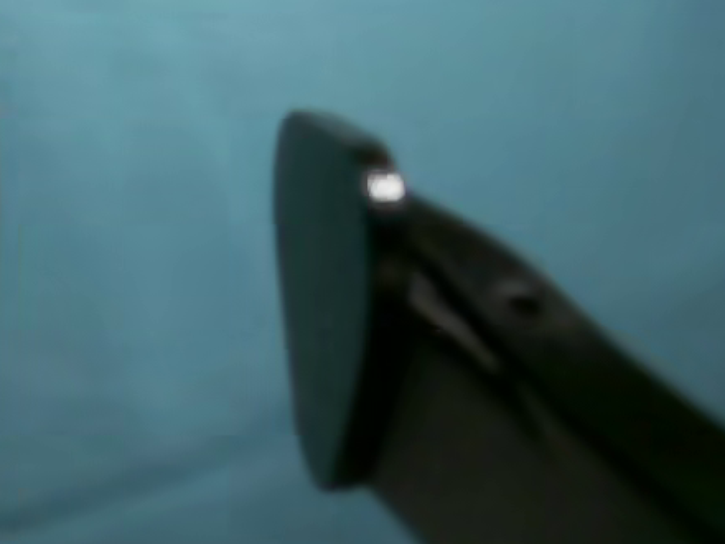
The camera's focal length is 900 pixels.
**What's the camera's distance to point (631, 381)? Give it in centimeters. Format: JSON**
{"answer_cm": 7.6}

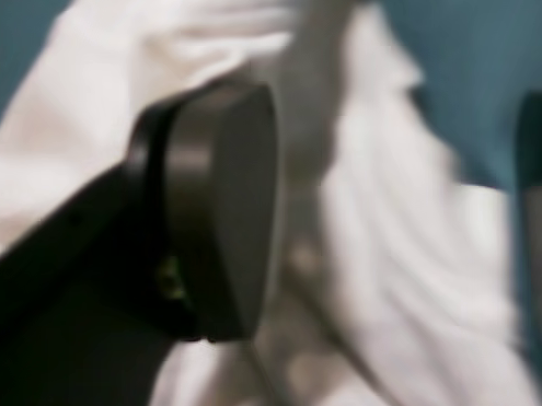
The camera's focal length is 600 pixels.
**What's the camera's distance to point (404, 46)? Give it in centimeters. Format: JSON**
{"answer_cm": 11.2}

